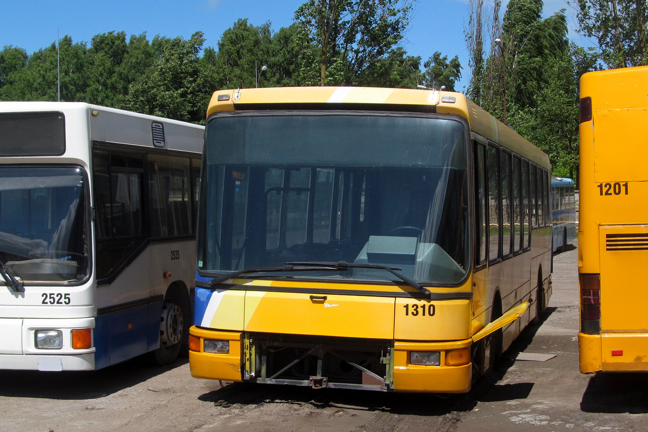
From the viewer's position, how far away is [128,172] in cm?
734

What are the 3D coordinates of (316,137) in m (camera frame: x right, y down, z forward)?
(-0.07, -0.67, 5.82)

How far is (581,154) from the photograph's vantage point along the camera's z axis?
5.65 metres

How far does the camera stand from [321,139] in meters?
5.81

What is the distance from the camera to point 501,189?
7633 mm

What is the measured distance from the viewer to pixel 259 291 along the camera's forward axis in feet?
18.7

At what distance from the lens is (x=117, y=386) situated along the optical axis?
719 cm

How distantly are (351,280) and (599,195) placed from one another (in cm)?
211

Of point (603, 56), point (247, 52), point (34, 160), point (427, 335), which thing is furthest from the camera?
point (247, 52)

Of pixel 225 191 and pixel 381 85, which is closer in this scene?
pixel 225 191

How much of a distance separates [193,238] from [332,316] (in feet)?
12.3

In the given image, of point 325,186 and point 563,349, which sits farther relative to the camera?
point 563,349

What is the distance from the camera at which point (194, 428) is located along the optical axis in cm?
548

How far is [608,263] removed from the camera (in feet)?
17.9

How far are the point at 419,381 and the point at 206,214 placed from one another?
2.30 m

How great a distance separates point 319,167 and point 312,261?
31.2 inches

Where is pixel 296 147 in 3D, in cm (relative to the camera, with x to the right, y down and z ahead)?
(-23, -59, 586)

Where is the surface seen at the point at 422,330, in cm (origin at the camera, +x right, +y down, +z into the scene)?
(78, 91, 541)

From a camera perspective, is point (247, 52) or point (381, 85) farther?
point (247, 52)

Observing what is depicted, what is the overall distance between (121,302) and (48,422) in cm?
147

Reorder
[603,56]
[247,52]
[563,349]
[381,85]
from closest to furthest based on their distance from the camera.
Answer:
[563,349] < [381,85] < [603,56] < [247,52]

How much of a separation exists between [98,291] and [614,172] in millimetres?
4739

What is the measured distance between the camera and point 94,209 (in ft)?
21.4
